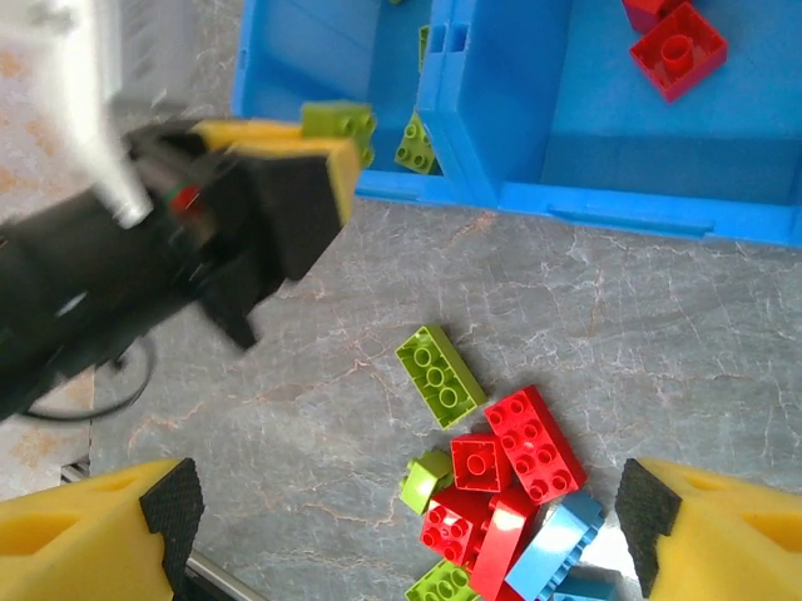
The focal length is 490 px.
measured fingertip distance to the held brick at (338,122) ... 18 centimetres
